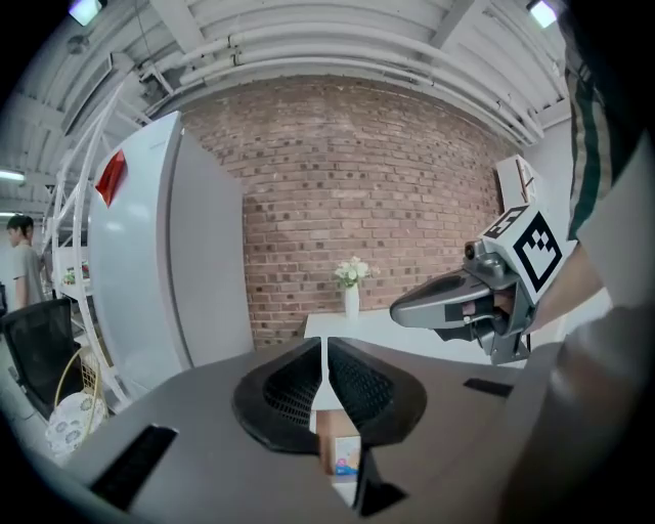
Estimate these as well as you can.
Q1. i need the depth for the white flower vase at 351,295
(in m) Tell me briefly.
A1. 0.821 meters, roughly.

